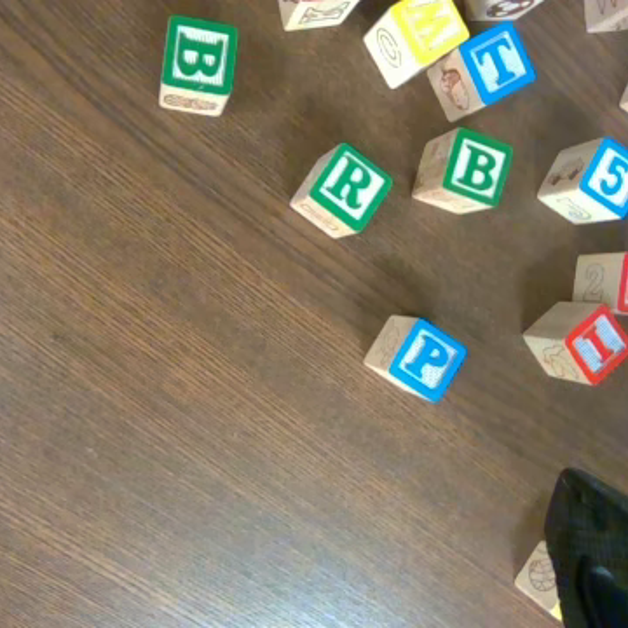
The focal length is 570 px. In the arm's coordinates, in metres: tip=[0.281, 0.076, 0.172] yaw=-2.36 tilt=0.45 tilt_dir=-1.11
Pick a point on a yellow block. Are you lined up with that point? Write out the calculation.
Yellow block: at (421, 28)
Spot straight below the gripper: (174, 373)
Error right in the picture ≈ 0.109 m
Error up in the picture ≈ 0.161 m
Picture right, in the arm's axes = (cos(yaw), sin(yaw)) = (cos(-2.36), sin(-2.36)) = (-0.710, -0.704)
Picture up, in the arm's axes = (-sin(yaw), cos(yaw)) = (0.704, -0.710)
Move = error right × picture right + error up × picture up = 0.109 × (-0.710, -0.704) + 0.161 × (0.704, -0.710) = (0.036, -0.191) m
New position = tip + move = (0.281, 0.076) + (0.036, -0.191) = (0.317, -0.115) m
Distance to move = √(0.036² + (-0.191)²) = 0.194 m
Lined up (within 0.02 m)? 0.194 ≥ 0.02, so no
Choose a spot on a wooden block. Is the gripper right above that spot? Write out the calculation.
Wooden block: at (595, 177)
Spot straight below the gripper: (174, 373)
Error right in the picture ≈ 0.202 m
Error up in the picture ≈ 0.098 m
Picture right, in the arm's axes = (cos(yaw), sin(yaw)) = (cos(-2.36), sin(-2.36)) = (-0.710, -0.704)
Picture up, in the arm's axes = (-sin(yaw), cos(yaw)) = (0.704, -0.710)
Move = error right × picture right + error up × picture up = 0.202 × (-0.710, -0.704) + 0.098 × (0.704, -0.710) = (-0.074, -0.212) m
New position = tip + move = (0.281, 0.076) + (-0.074, -0.212) = (0.207, -0.136) m
Distance to move = √((-0.074)² + (-0.212)²) = 0.225 m
Lined up (within 0.02 m)? 0.225 ≥ 0.02, so no
